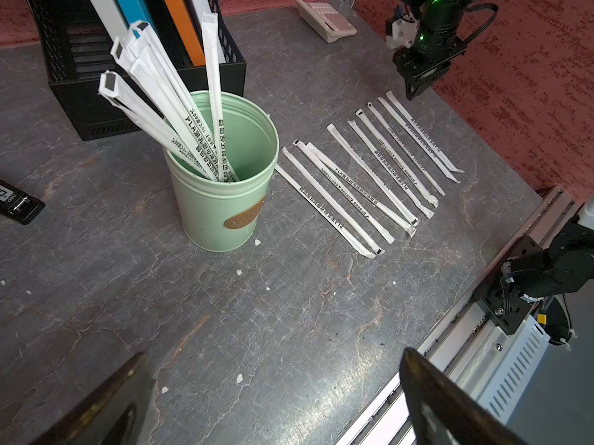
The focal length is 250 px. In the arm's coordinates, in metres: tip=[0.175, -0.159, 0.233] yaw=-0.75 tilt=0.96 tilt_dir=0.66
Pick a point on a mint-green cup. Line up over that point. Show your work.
Mint-green cup: pixel (219, 207)
Going straight down, the gripper lands at: (234, 359)
Error right in the image ≈ -0.030 m
Error up in the image ≈ 0.121 m
Image right, in the arm's axes = (cos(yaw), sin(yaw)) = (cos(-0.75), sin(-0.75)) = (0.732, -0.682)
Image up, in the arm's axes = (-sin(yaw), cos(yaw)) = (0.682, 0.732)
Move = error right × image right + error up × image up = -0.030 × (0.732, -0.682) + 0.121 × (0.682, 0.732) = (0.061, 0.109) m
Goal = tip + move = (0.175, -0.159) + (0.061, 0.109) = (0.236, -0.050) m
Length of the move = √(0.061² + 0.109²) = 0.125 m
Lined up to begin with (within 0.02 m)? 0.125 ≥ 0.02, so no
